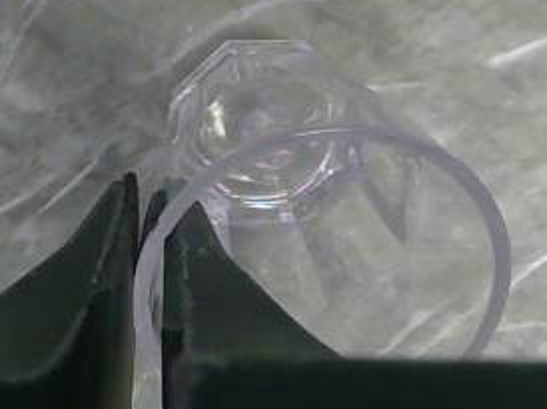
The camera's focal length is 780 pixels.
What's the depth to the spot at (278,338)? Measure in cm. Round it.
The spot at (278,338) sits about 8 centimeters away.
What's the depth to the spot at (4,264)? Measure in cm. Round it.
The spot at (4,264) sits about 20 centimeters away.
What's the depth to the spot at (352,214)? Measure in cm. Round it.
The spot at (352,214) sits about 24 centimeters away.
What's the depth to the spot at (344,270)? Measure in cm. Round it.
The spot at (344,270) sits about 25 centimeters away.
